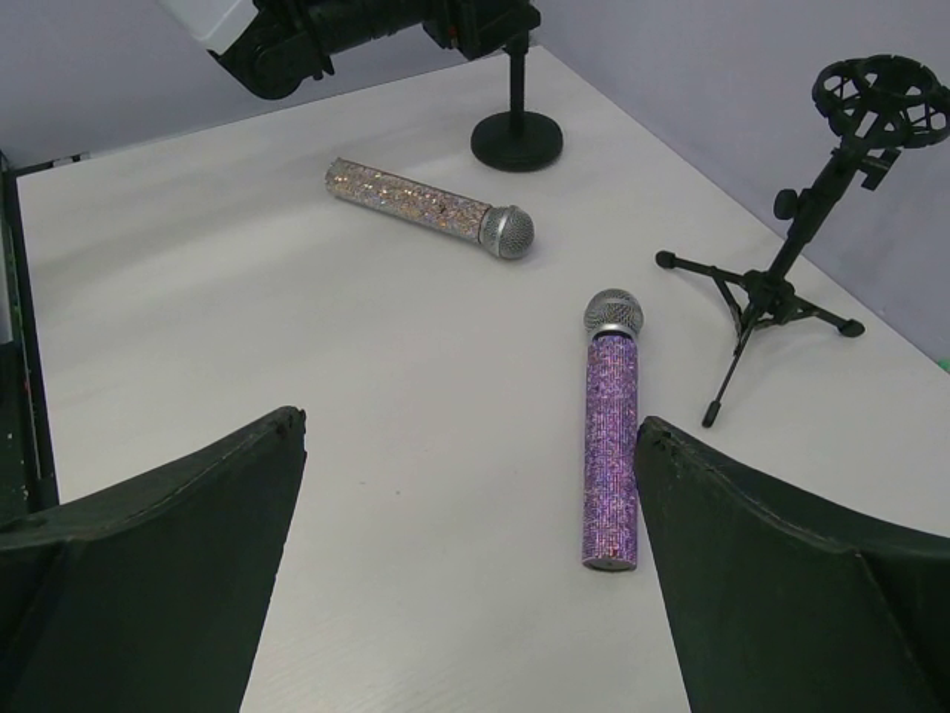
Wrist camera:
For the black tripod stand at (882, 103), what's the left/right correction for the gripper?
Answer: 28.9 cm right, approximately.
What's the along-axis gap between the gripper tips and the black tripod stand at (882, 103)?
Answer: 31.8 cm ahead.
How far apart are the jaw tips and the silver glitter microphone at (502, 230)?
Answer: It measures 42.2 cm.
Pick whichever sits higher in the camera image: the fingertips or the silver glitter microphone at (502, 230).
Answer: In the camera image, the silver glitter microphone at (502, 230) appears higher than the fingertips.
